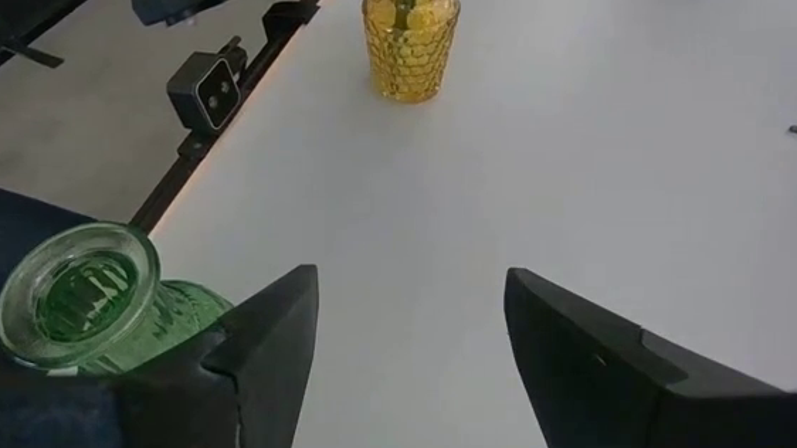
Alignment to the green vase at (88, 294), two components please: lateral and vertical.

It needs 10.7 cm left and 2.7 cm down.

how far ahead of the gripper tips is the green vase at (88, 294) along its axis

The green vase at (88, 294) is 3.8 cm ahead.

